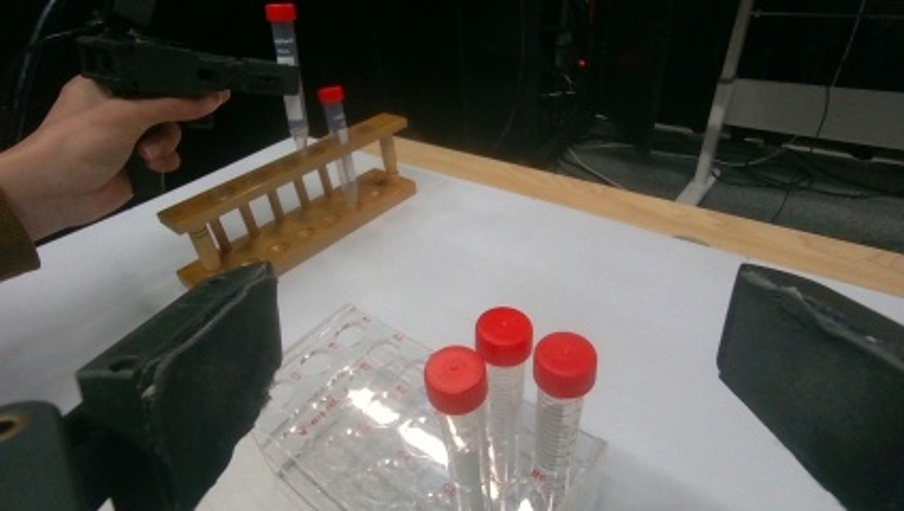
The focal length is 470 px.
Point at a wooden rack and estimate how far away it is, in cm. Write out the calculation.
Location: (303, 228)
Edge pixels: (275, 159), (317, 252)
Apparent size = sqrt((317 - 275)^2 + (252 - 159)^2) = 102 px
Physical size: about 9.1 cm
Depth = focal length * physical size / apparent size = 470 * 9.1 / 102 = 41.9 cm
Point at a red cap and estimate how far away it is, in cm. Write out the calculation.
Location: (457, 367)
Edge pixels: (456, 345), (456, 414)
Apparent size = 414 - 345 = 69 px
Physical size: about 2.2 cm
Depth = focal length * physical size / apparent size = 470 * 2.2 / 69 = 15.0 cm
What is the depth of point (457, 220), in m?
0.465
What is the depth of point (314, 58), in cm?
156.1
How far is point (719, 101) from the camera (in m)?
1.466
